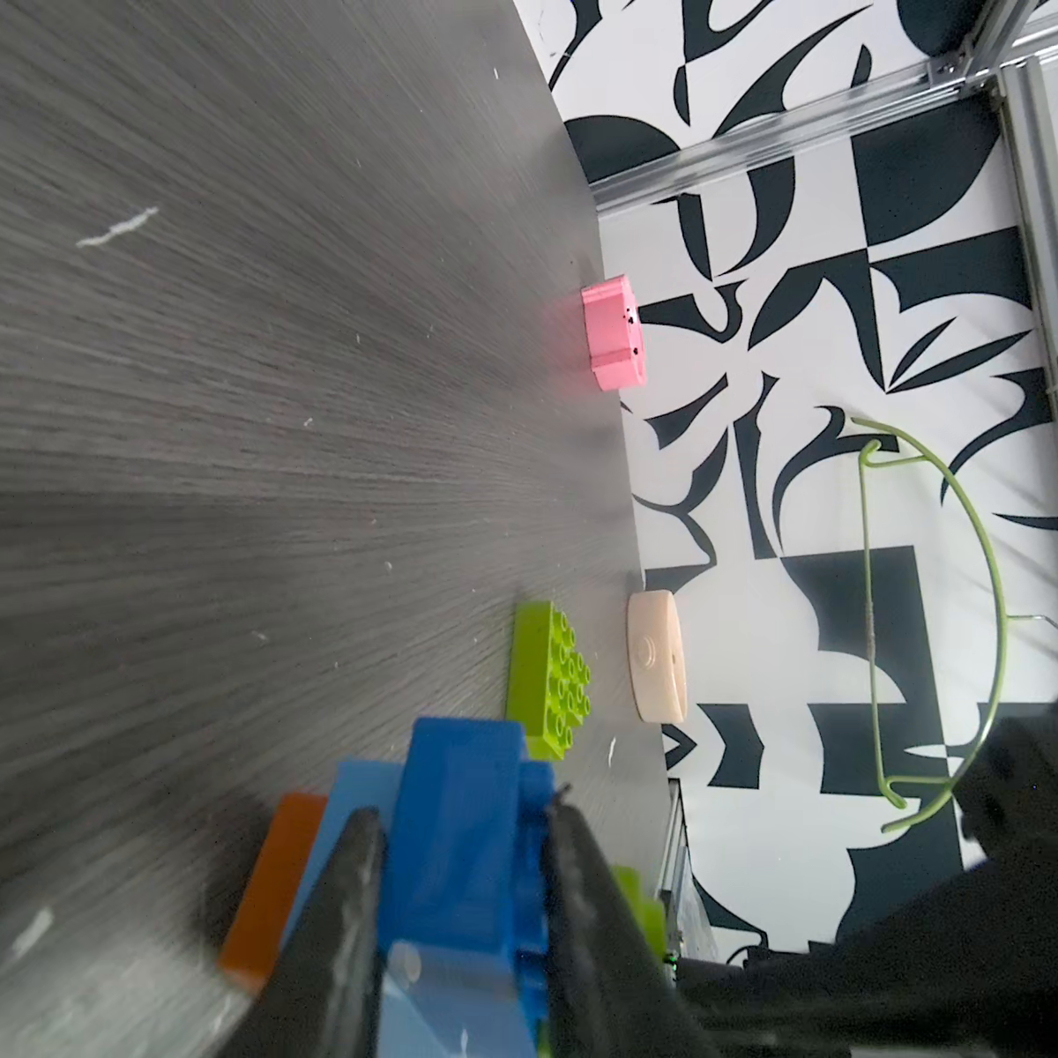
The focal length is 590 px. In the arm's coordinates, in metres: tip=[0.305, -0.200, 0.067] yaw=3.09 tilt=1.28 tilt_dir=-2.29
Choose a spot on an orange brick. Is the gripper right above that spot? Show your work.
Orange brick: at (278, 879)
Where the gripper would land: (203, 829)
Error right in the picture ≈ 0.012 m
Error up in the picture ≈ -0.009 m
Picture right, in the arm's axes = (cos(yaw), sin(yaw)) = (cos(3.09), sin(3.09)) = (-0.999, 0.052)
Picture up, in the arm's axes = (-sin(yaw), cos(yaw)) = (-0.052, -0.999)
Move = error right × picture right + error up × picture up = 0.012 × (-0.999, 0.052) + (-0.009) × (-0.052, -0.999) = (-0.012, 0.010) m
New position = tip + move = (0.305, -0.200) + (-0.012, 0.010) = (0.293, -0.190) m
Length of the move = √((-0.012)² + 0.010²) = 0.016 m
Lined up (within 0.02 m)? 0.016 < 0.02, so yes
